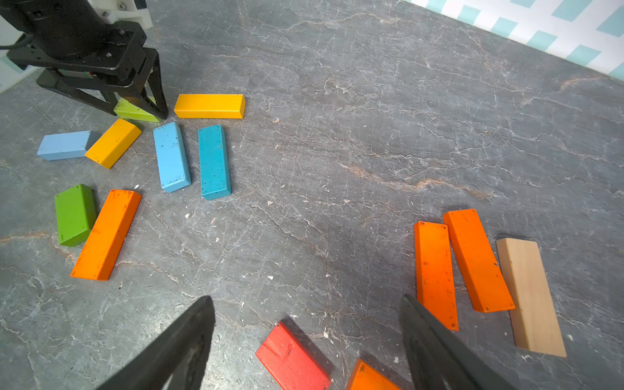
How far is the orange block at (94, 266) laterally from where the fingertips are? Answer: Left by 215 mm
What lateral offset separates the red block at (295, 371) from the gripper's fingertips? Answer: Left by 10 mm
Where does the red block at (295, 371) lie vertically with respect to the gripper's line of approach, according to the wrist camera? Answer: Down by 120 mm
To grab the brighter blue block at (167, 136), do I steer left or right? Answer: Left
how much up/down does the arm need to go, in the tool frame, to face the brighter blue block at (167, 136) straight on Answer: Up by 19 mm
